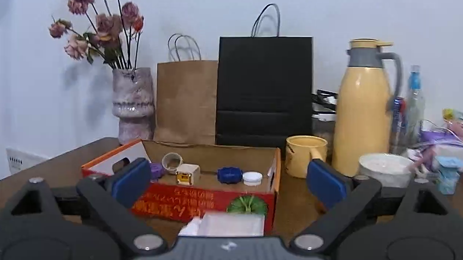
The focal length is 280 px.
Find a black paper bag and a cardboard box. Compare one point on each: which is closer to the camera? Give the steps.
Black paper bag: at (264, 89), depth: about 71.3 cm
Cardboard box: at (192, 196), depth: about 37.7 cm
Compare the depths: 37.7 < 71.3
Closer to the camera: cardboard box
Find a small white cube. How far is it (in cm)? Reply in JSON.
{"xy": [187, 173], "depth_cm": 53.5}
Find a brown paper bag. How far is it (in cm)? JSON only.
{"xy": [187, 100], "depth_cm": 80.2}
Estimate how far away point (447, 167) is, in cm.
41.0
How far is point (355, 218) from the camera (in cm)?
6.6
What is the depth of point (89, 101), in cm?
95.4
